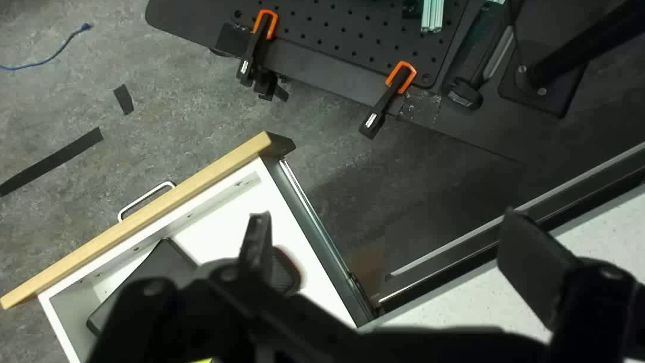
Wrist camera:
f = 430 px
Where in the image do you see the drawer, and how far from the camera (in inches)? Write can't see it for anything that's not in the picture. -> (140, 217), 22.3 in
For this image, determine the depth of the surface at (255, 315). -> It's roughly 3.7 in from the lens.
